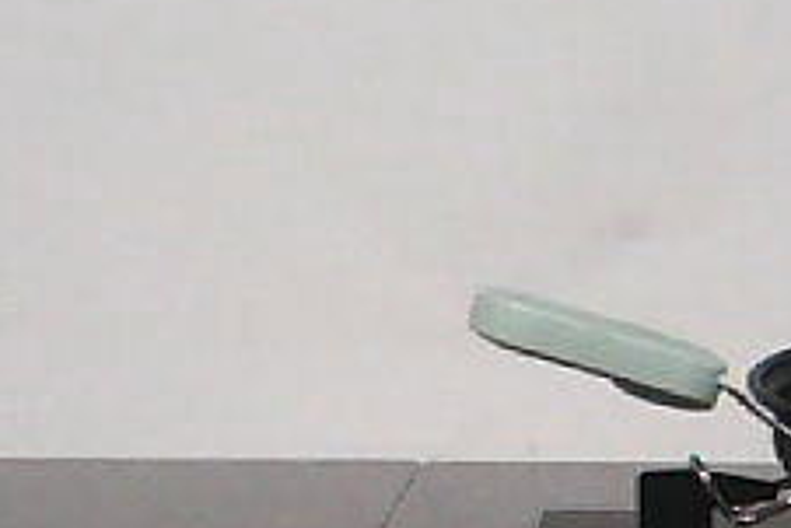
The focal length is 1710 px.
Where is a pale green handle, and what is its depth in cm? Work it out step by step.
Position in the image: (663, 368)
Edges: (472, 304), (721, 387)
Size in pixels = sqrt((721 - 472)^2 + (387 - 304)^2) = 262 px
True size: about 6.4 cm
Distance = focal length * true size / size in pixels = 1710 * 6.4 / 262 = 41.8 cm
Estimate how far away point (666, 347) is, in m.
0.41
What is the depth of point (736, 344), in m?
0.74
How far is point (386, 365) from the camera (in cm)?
74.6
